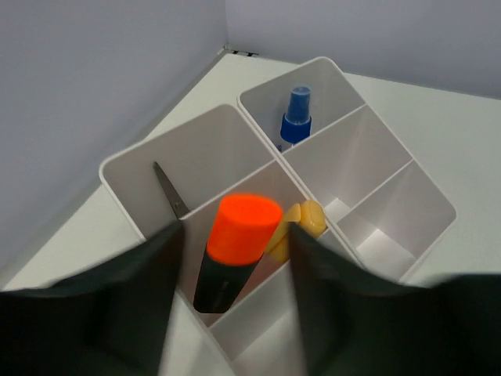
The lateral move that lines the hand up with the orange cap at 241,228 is 0.3 centimeters right.
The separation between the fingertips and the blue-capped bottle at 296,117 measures 10.8 centimeters.
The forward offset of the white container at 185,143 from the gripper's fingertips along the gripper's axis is 6.9 centimeters.
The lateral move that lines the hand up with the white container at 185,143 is 3.5 centimeters left.
